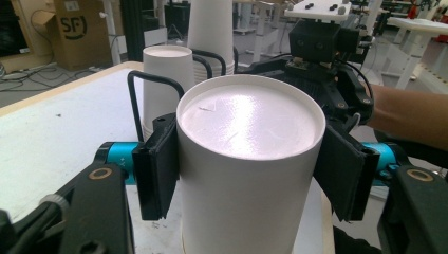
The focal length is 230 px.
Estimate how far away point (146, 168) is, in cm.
7.6
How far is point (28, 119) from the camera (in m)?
0.38
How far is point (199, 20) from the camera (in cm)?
30.2
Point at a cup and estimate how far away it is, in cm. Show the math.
Location: (250, 121)
Opposite edges: (180, 164), (314, 164)
Span in the image = 314 - 180 = 134 px
Real span ≈ 5.1 cm
Depth = focal length × real span / span in the image = 230 × 5.1 / 134 = 8.8 cm
